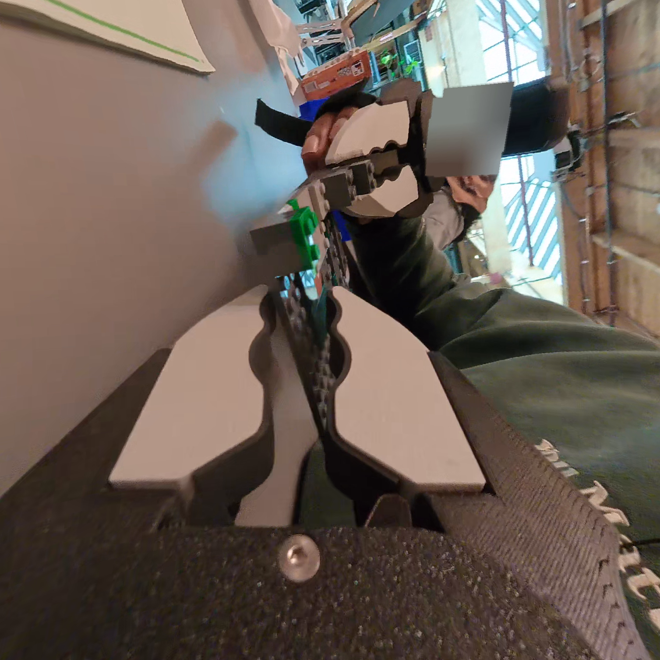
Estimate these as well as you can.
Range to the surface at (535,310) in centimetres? approx. 41.2 centimeters
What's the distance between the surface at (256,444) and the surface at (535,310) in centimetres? approx. 42.2 centimeters
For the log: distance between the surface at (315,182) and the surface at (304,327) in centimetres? approx. 7.9 centimeters
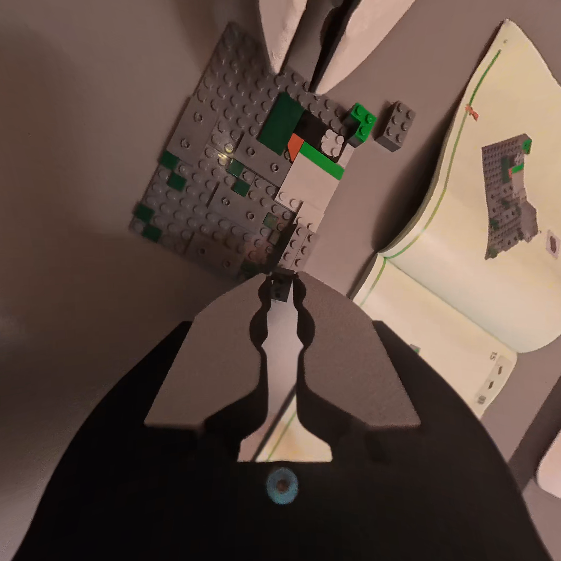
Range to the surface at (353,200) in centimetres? approx. 19.1 centimeters
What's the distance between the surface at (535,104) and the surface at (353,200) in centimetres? approx. 16.9 centimeters
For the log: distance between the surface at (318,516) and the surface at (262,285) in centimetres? approx. 8.3 centimeters
